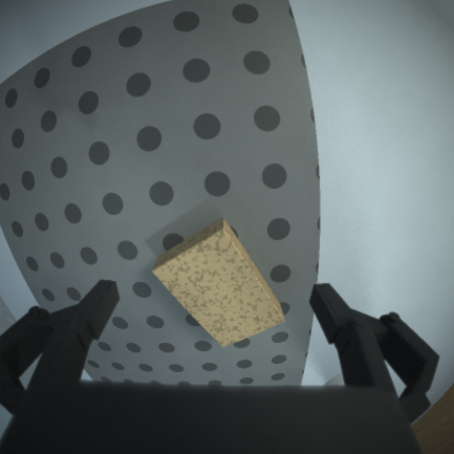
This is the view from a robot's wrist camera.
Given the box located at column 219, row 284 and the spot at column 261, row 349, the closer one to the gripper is the box located at column 219, row 284.
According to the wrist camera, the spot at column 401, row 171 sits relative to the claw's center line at 4.9 cm up.
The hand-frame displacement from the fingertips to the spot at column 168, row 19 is 3.6 cm left, 15.8 cm up and 10.2 cm forward.
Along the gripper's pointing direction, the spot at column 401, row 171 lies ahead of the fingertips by 10.3 cm.
